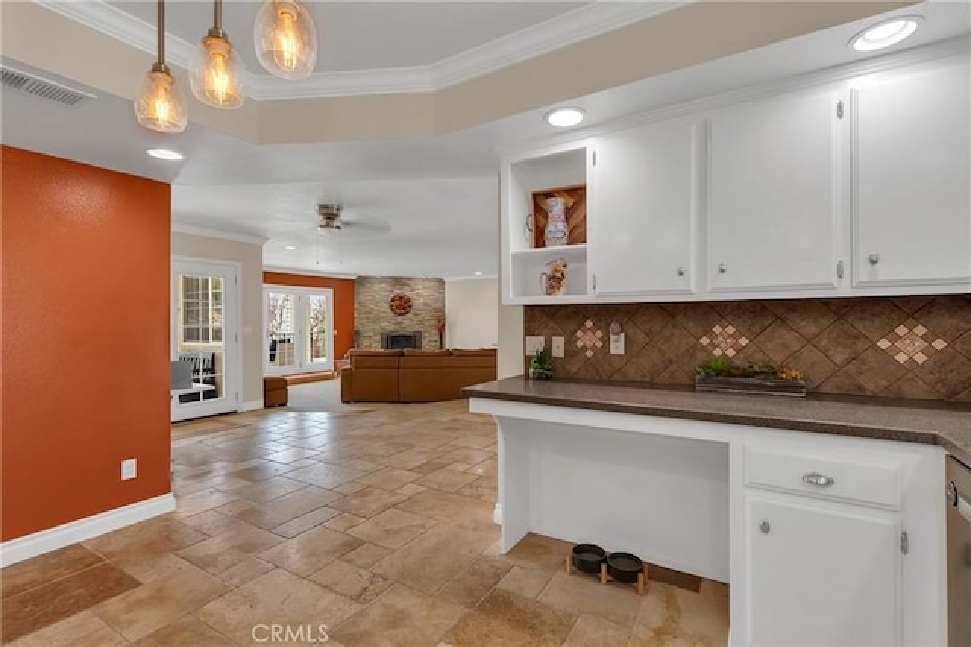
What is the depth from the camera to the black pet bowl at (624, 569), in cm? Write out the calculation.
Edge pixels: (606, 567), (643, 567)
Actual span parallel to the image plane ≈ 18.3 cm
Apparent span = 643 - 606 = 37 px
Focal length ≈ 460 px
Distance = focal length * actual span / apparent span = 460 * 18.3 / 37 = 227.5 cm
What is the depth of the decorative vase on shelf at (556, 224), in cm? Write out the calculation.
Edge pixels: (556, 196), (556, 246)
Actual span parallel to the image plane ≈ 28.2 cm
Apparent span = 246 - 196 = 50 px
Distance = focal length * actual span / apparent span = 460 * 28.2 / 50 = 259.4 cm
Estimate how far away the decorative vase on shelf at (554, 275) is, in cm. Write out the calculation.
Edge pixels: (556, 259), (555, 295)
Actual span parallel to the image plane ≈ 20.6 cm
Apparent span = sqrt((556 - 555)^2 + (295 - 259)^2) = 36 px
Distance = focal length * actual span / apparent span = 460 * 20.6 / 36 = 263.2 cm
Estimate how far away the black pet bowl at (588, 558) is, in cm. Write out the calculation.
Edge pixels: (571, 558), (605, 558)
Actual span parallel to the image plane ≈ 17.5 cm
Apparent span = 605 - 571 = 34 px
Distance = focal length * actual span / apparent span = 460 * 17.5 / 34 = 236.8 cm
